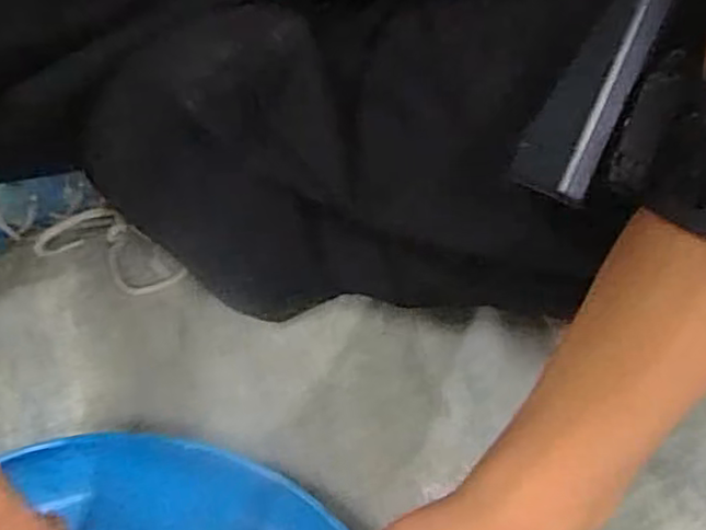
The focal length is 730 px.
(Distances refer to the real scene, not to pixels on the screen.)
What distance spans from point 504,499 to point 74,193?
0.273 meters

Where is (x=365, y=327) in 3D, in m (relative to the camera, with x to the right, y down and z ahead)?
(0.007, 0.035, 0.388)

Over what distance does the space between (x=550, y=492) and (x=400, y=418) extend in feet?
0.582

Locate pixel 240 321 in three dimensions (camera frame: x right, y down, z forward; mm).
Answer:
(-59, 32, 396)

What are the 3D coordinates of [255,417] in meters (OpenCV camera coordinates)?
(-0.049, 0.080, 0.374)

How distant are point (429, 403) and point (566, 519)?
177 mm

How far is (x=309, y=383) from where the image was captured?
1.244 feet

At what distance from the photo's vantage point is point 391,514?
1.141 feet

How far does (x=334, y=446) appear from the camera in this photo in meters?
0.365

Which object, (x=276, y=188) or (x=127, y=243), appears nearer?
(x=276, y=188)

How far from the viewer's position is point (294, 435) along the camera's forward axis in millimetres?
368

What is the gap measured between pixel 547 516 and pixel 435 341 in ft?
0.625

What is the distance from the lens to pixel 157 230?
34.6 cm

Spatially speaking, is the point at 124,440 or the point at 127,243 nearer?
the point at 124,440

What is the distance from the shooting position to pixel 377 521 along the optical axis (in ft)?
1.136

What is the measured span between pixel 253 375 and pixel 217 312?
41 mm

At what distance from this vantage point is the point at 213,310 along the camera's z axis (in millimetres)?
401

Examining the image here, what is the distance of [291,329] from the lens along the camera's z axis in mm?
391

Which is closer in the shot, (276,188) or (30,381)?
(276,188)

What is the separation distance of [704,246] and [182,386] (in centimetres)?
27.8

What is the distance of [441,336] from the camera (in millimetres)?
384
